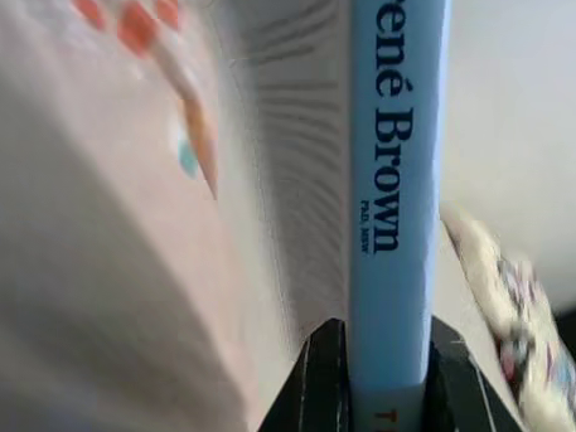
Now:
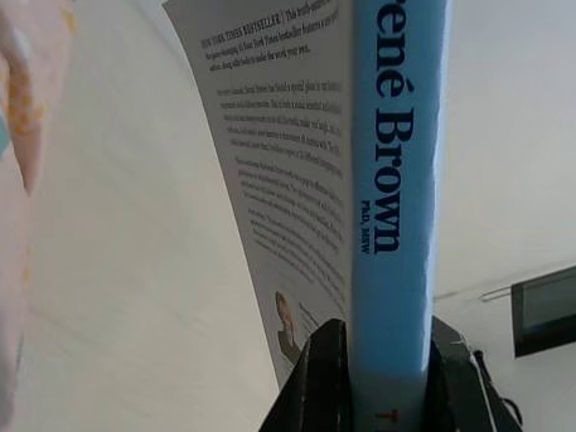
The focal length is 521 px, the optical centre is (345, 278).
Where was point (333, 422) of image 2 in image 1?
on the gripper
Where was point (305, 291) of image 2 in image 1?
hidden
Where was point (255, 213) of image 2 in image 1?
hidden
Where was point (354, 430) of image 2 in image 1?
on the gripper
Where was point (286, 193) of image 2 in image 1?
hidden
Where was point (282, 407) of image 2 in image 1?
on the gripper
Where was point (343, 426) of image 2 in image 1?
on the gripper
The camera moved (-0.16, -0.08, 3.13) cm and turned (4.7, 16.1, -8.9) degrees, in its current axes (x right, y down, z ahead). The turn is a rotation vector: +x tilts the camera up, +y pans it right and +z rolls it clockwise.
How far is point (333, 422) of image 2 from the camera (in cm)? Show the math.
Same point in image 1: it moves with the camera, so can't triangulate
Depth by eye ≈ 7.0 cm
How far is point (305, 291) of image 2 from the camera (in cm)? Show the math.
Same point in image 1: hidden, so can't triangulate
Depth by eye ≈ 15.1 cm
